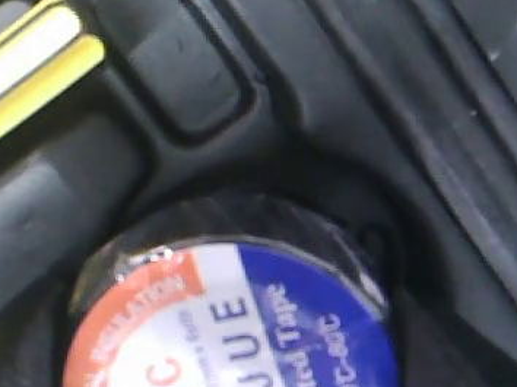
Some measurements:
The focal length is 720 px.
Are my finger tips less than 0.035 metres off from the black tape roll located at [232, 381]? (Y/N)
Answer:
Y
